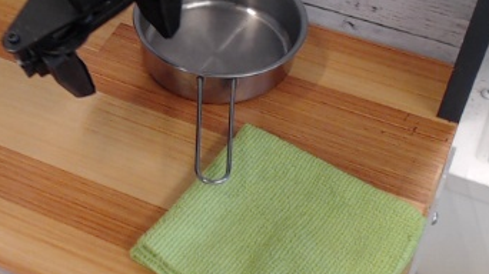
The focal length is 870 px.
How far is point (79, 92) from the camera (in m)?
0.449
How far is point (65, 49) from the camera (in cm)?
41.8
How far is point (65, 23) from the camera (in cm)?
40.4
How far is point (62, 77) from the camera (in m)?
0.426
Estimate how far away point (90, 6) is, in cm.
40.3
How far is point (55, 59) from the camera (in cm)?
41.3
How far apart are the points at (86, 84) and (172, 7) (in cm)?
5.9
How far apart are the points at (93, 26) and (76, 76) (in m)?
0.026
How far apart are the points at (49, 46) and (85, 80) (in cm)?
3.5
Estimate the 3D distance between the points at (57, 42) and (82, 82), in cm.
3.1
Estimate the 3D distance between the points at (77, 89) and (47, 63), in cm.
3.6
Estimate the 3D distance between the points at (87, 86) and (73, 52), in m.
0.037
